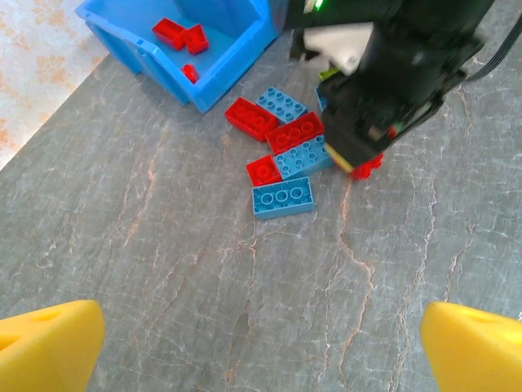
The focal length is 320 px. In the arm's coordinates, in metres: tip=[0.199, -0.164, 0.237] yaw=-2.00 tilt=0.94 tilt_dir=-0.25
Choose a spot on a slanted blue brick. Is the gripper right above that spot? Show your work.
Slanted blue brick: pixel (287, 198)
Where the gripper would land: (326, 343)
Offset right in the picture ≈ -0.025 m
Offset up in the picture ≈ 0.140 m
Picture right, in the arm's axes = (cos(yaw), sin(yaw)) = (cos(-2.00), sin(-2.00)) = (-0.416, -0.909)
Picture up, in the arm's axes = (-sin(yaw), cos(yaw)) = (0.909, -0.416)
Move = offset right * picture right + offset up * picture up = -0.025 * (-0.416, -0.909) + 0.140 * (0.909, -0.416) = (0.138, -0.036) m
New position = tip + move = (0.199, -0.164) + (0.138, -0.036) = (0.337, -0.200) m
Length of the move = sqrt(0.138^2 + (-0.036)^2) = 0.143 m
Lined up (within 0.02 m)? 0.143 >= 0.02, so no
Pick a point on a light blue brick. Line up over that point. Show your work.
Light blue brick: pixel (307, 158)
Where the gripper would land: (326, 343)
Offset right in the picture ≈ 0.000 m
Offset up in the picture ≈ 0.186 m
Picture right, in the arm's axes = (cos(yaw), sin(yaw)) = (cos(-2.00), sin(-2.00)) = (-0.416, -0.909)
Picture up, in the arm's axes = (-sin(yaw), cos(yaw)) = (0.909, -0.416)
Move = offset right * picture right + offset up * picture up = 0.000 * (-0.416, -0.909) + 0.186 * (0.909, -0.416) = (0.169, -0.077) m
New position = tip + move = (0.199, -0.164) + (0.169, -0.077) = (0.368, -0.241) m
Length of the move = sqrt(0.169^2 + (-0.077)^2) = 0.186 m
Lined up already (within 0.02 m)? 0.186 >= 0.02, so no
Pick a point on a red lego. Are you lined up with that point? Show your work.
Red lego: pixel (249, 118)
Where the gripper would land: (326, 343)
Offset right in the picture ≈ -0.068 m
Offset up in the picture ≈ 0.261 m
Picture right, in the arm's axes = (cos(yaw), sin(yaw)) = (cos(-2.00), sin(-2.00)) = (-0.416, -0.909)
Picture up, in the arm's axes = (-sin(yaw), cos(yaw)) = (0.909, -0.416)
Move = offset right * picture right + offset up * picture up = -0.068 * (-0.416, -0.909) + 0.261 * (0.909, -0.416) = (0.266, -0.047) m
New position = tip + move = (0.199, -0.164) + (0.266, -0.047) = (0.465, -0.211) m
Length of the move = sqrt(0.266^2 + (-0.047)^2) = 0.270 m
Lined up (within 0.02 m)? 0.270 >= 0.02, so no
